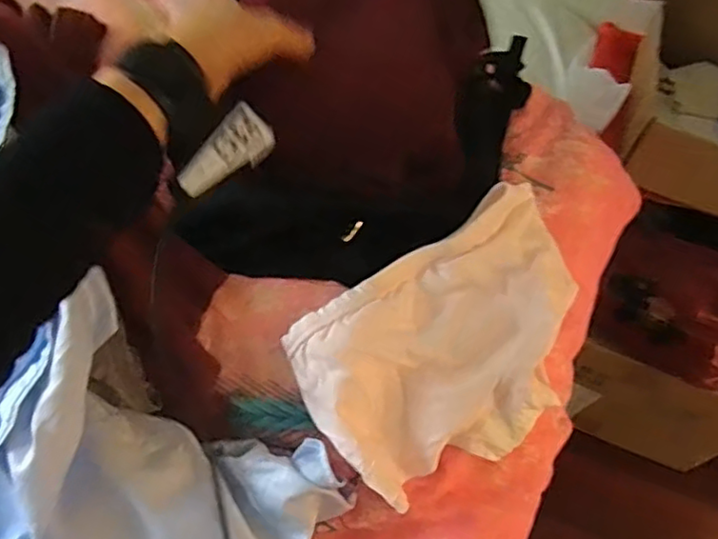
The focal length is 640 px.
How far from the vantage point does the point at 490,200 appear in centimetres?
46.0

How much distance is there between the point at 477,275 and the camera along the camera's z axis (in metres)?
0.475

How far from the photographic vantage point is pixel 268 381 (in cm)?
47.9

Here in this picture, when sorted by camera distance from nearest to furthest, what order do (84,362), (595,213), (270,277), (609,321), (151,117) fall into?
(151,117) < (84,362) < (270,277) < (595,213) < (609,321)

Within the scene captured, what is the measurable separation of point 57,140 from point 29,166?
1.9cm

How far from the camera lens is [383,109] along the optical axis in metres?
0.488

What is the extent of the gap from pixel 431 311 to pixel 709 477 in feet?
5.033

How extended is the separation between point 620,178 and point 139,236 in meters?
0.443

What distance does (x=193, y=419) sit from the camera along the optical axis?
1.470 ft

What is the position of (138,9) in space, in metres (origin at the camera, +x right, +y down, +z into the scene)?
(-0.210, -0.249, 0.610)

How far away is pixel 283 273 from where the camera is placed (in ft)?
1.641

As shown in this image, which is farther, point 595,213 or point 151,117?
point 595,213

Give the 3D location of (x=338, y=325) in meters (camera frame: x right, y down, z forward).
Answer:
(-0.014, 0.039, 0.449)

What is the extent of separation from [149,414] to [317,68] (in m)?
0.286

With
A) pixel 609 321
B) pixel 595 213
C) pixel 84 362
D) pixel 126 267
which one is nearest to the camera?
pixel 84 362

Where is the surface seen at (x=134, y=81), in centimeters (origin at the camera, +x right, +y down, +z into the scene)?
(-12.3, -10.3, 35.0)

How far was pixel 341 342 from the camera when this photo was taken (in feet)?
1.450

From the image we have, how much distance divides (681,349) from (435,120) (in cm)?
51.2

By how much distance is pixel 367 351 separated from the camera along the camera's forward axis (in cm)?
44.0

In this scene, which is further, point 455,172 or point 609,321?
point 609,321

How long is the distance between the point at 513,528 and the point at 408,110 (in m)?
0.324

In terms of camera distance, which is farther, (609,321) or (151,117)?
(609,321)

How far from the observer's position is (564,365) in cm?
52.9
